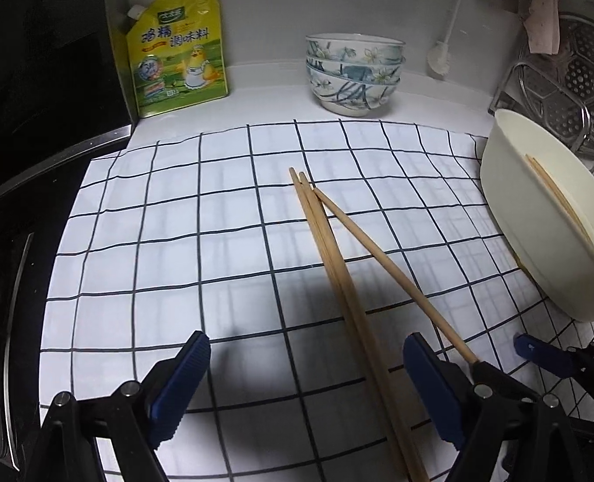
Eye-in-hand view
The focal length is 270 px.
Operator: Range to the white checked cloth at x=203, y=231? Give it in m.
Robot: 0.18 m
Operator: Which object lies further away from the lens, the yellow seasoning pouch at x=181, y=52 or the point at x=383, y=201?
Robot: the yellow seasoning pouch at x=181, y=52
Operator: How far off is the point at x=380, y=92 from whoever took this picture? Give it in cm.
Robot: 26 cm
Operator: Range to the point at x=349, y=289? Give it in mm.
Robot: 163 mm
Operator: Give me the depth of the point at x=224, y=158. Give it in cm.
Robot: 22 cm
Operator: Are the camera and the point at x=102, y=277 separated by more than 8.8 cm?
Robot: yes
